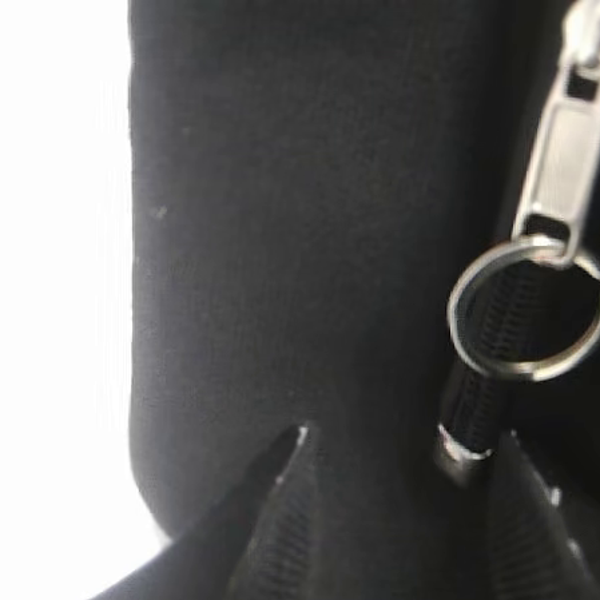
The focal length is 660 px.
(1) To point the jaws dead-on at the zipper located at (533, 289), how much should they move horizontally and vertically in the end effector's frame? A rough figure will do.
Solution: right 2 cm, up 4 cm
